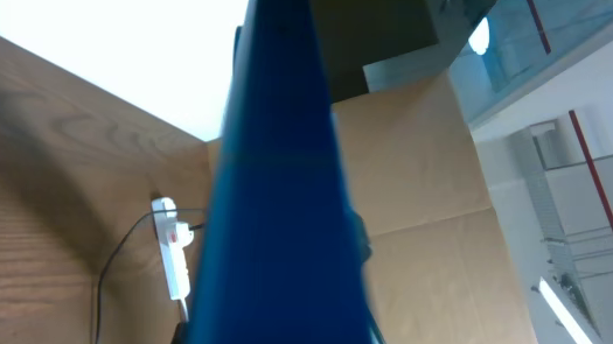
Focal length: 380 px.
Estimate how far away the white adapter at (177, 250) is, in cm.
78.3
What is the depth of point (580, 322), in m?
2.653
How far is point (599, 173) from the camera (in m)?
2.681
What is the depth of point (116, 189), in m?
0.666
